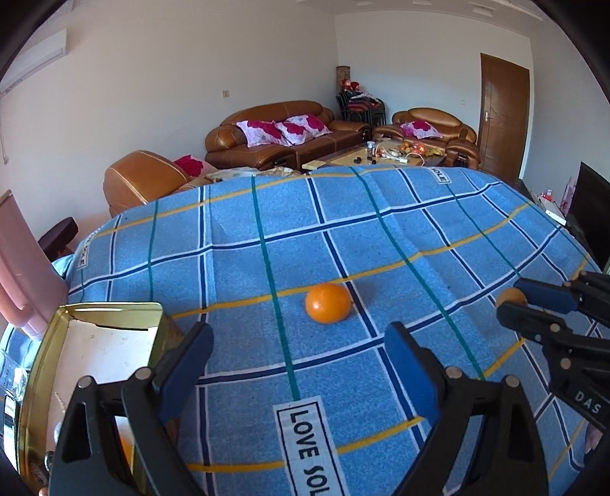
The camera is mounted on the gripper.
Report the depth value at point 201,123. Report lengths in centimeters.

206.4 cm

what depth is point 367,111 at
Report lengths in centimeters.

297.4 cm

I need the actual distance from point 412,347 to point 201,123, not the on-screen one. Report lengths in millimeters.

2739 mm

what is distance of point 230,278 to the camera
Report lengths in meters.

0.245 m

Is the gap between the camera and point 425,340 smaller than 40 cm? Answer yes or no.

Yes

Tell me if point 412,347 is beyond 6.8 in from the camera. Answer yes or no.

No

